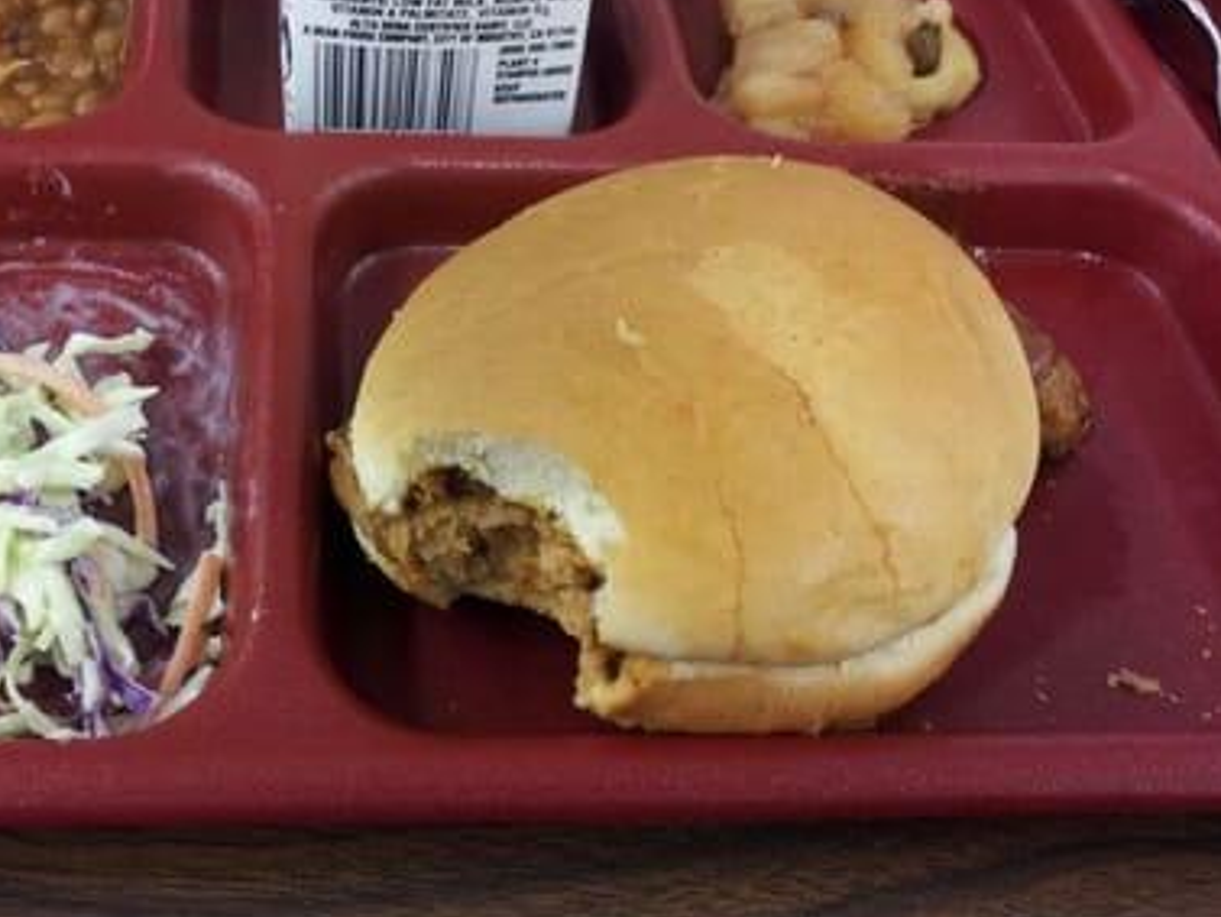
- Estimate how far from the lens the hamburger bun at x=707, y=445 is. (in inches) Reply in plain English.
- I'd estimate 15.2 inches.
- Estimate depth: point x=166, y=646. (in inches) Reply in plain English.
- I'd say 16.7 inches.
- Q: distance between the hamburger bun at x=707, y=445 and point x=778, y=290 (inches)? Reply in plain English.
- Just about 1.3 inches.
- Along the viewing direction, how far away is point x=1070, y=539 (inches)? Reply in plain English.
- 17.5 inches, roughly.
